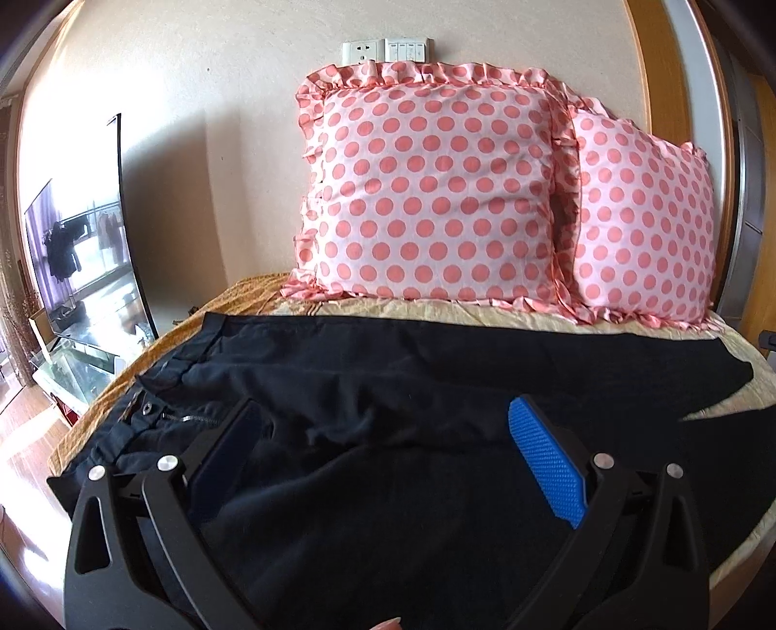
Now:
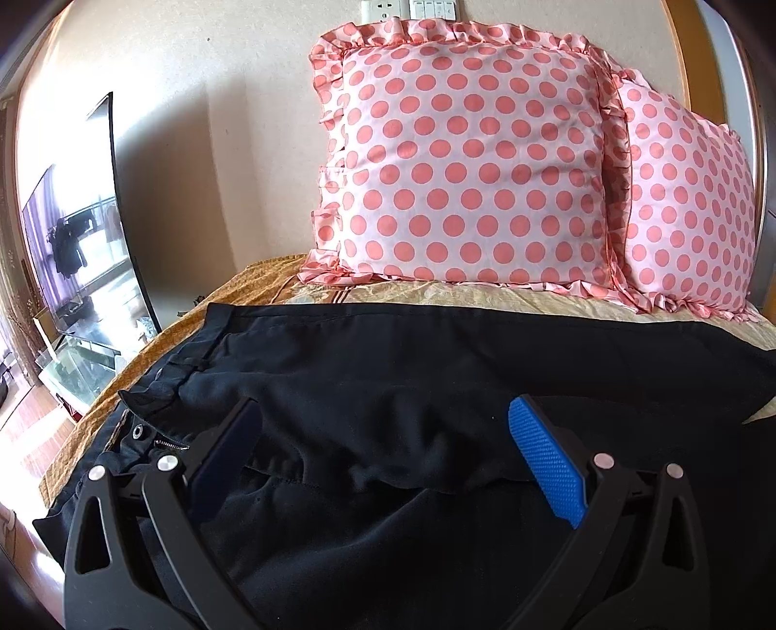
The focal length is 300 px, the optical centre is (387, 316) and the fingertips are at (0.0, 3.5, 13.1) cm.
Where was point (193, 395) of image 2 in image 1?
[194, 379]
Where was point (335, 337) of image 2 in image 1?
[306, 341]
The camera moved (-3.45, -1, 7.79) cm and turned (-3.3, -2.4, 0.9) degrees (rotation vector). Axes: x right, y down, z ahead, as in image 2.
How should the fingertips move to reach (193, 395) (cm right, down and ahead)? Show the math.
Same point in image 1: (194, 379)
Lens distortion: large, but it mostly cancels out here
Without the rotation = (194, 379) rotated by (3.3, 2.4, -0.9) degrees = (214, 363)
Parallax in y = 363 - 395 = -32 px
Pixels from centre = 363 - 316 = 47 px
Depth = (focal length · move down - pixels from centre · move ahead) / parallax = (300 · (-1) - 47 · 7.79) / (-32) = (-300 - 366.13) / (-32) = -666.13 / (-32) = 20.8 cm
Right of the camera ≈ -16.4 cm
Down from the camera ≈ 6.6 cm
Offset = (right, down, depth) - fingertips = (-16.4, 6.6, 20.8) - (0.0, 3.5, 13.1) = (-16.4, 3.1, 7.7) cm
If I closed now, would that point be between the fingertips? no
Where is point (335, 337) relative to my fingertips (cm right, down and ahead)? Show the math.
Same point in image 1: (306, 341)
Lens distortion: too large to triangulate
Depth by eye ≈ 29.7 cm
Right of the camera = (x - centre x) · depth / focal length = (335 - 387) · 29.7 / 300 = -5.1 cm
Down from the camera = (y - centre y) · depth / focal length = (337 - 316) · 29.7 / 300 = 2.1 cm
Offset = (right, down, depth) - fingertips = (-5.1, 2.1, 29.7) - (0.0, 3.5, 13.1) = (-5.1, -1.4, 16.6) cm
If I closed now, would that point be between the fingertips? no
